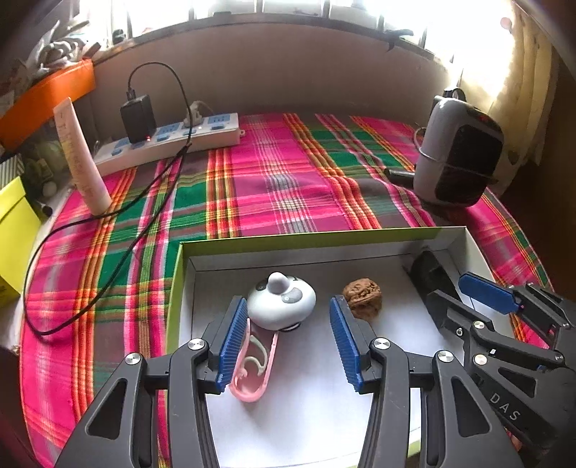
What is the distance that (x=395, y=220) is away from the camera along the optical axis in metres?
0.207

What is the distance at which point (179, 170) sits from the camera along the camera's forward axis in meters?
0.237

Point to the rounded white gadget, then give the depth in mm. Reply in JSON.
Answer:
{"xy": [282, 301], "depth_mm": 123}

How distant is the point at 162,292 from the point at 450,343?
0.229 m

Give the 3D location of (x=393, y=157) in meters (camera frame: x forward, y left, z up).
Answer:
(0.296, -0.163, 0.135)

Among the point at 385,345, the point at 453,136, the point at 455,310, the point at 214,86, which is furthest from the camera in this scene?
the point at 214,86

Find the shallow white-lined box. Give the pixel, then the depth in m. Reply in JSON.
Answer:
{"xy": [360, 248], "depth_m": 0.160}

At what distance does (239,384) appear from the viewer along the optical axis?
0.108m

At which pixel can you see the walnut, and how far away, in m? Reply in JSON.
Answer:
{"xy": [362, 298], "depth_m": 0.127}

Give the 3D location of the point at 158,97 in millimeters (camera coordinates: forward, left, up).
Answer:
(325, 269, 306)

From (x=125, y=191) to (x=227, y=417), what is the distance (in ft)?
0.883

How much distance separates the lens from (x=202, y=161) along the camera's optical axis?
253 mm

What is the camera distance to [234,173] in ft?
0.780

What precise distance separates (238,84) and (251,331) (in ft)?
1.481

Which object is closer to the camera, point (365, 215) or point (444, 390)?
point (444, 390)

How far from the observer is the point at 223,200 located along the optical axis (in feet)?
0.680

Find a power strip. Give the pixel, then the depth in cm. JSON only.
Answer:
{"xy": [169, 140], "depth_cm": 24.9}

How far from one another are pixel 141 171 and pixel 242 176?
15.3cm

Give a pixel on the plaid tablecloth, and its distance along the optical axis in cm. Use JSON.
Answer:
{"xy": [274, 172], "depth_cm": 24.1}

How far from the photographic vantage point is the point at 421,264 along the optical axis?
150 millimetres

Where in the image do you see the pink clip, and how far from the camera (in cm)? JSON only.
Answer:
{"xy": [252, 364], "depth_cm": 11.3}

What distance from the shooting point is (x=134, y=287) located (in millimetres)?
146

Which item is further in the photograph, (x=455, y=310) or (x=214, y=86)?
(x=214, y=86)
